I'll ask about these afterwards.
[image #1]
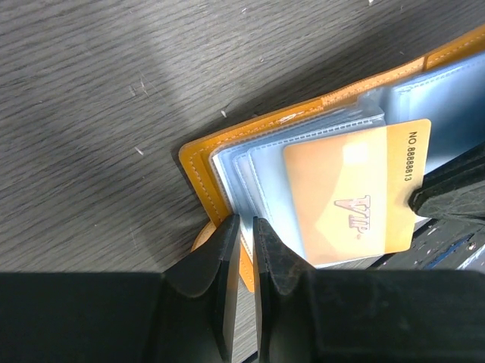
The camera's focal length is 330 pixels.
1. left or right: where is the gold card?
Right
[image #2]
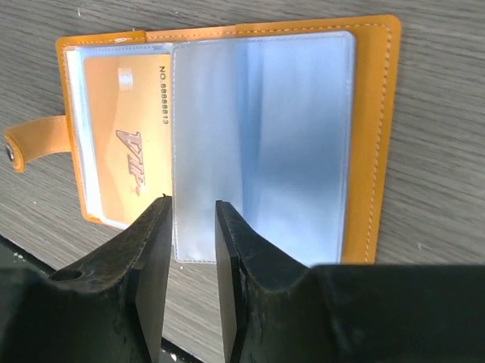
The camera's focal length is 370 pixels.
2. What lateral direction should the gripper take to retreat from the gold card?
Right
